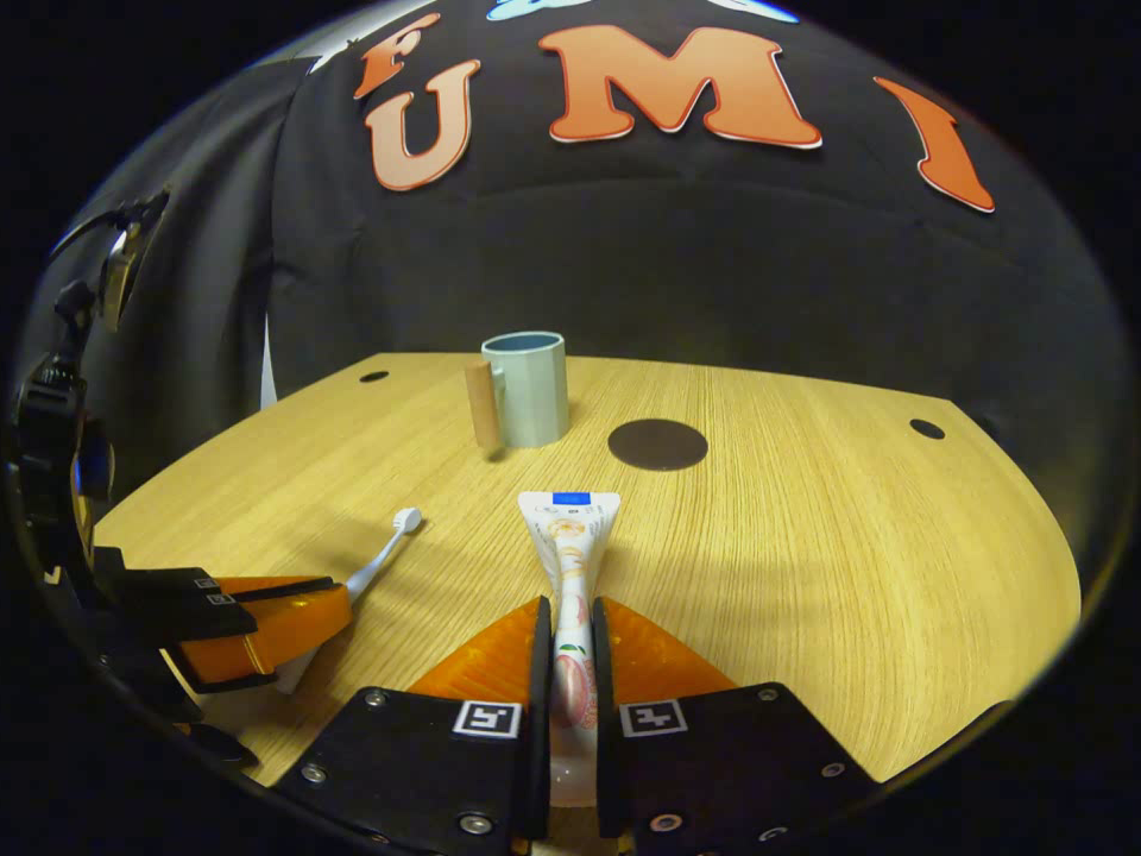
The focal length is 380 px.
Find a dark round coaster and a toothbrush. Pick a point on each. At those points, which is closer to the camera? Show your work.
Dark round coaster: at (654, 444), depth: about 33.1 cm
Toothbrush: at (405, 521), depth: about 24.0 cm
Comparison: 24.0 < 33.1
Closer: toothbrush
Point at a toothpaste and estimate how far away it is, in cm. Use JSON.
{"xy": [569, 518], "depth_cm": 17.1}
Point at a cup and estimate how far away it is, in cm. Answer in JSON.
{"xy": [517, 378], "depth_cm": 30.5}
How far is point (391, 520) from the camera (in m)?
0.258
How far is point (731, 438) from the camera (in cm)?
33.2
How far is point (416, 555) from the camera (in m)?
0.226
